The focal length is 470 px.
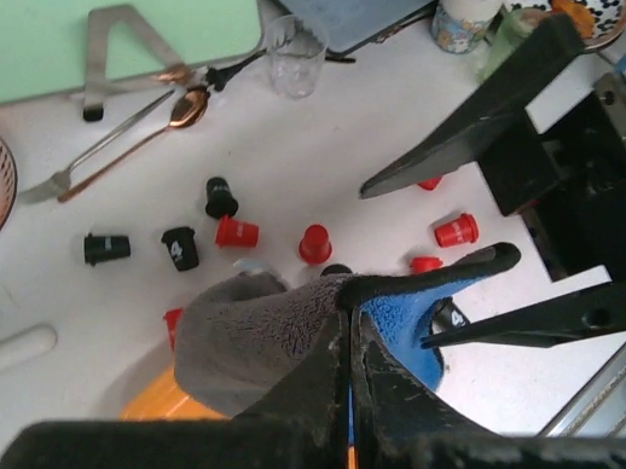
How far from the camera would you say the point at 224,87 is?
2.020 feet

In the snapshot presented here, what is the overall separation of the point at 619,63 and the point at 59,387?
770 millimetres

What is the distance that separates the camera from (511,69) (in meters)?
0.21

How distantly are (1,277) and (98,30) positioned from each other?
27.8 centimetres

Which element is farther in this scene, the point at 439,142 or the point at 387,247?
the point at 387,247

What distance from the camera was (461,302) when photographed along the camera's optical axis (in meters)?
0.51

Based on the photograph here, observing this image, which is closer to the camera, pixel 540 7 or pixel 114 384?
pixel 114 384

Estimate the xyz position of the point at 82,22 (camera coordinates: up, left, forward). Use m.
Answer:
(0.226, 0.245, 0.511)

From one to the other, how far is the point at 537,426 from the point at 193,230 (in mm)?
408

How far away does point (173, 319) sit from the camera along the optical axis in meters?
0.46

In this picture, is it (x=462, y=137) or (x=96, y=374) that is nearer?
(x=462, y=137)

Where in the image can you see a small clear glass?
(294, 54)

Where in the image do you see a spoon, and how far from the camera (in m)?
[187, 109], 0.585 m

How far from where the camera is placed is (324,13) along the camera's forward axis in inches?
24.24

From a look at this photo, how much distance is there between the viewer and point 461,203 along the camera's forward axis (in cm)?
56.6

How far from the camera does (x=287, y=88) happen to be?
2.011ft

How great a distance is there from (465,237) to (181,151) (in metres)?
0.35

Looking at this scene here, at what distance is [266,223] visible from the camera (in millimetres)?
541

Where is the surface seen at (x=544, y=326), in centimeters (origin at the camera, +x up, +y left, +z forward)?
(-4.1, -10.2, 20.5)
